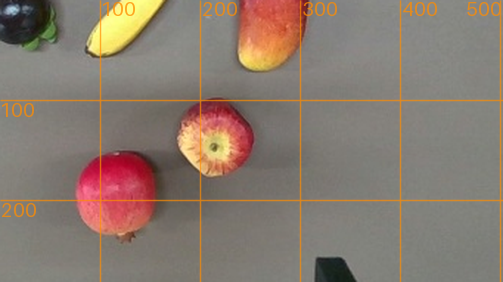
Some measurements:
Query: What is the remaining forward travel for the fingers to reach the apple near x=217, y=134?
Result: About 34.8 cm
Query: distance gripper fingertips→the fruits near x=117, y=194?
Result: About 36.9 cm
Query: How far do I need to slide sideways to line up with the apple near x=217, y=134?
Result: 3.8 cm right
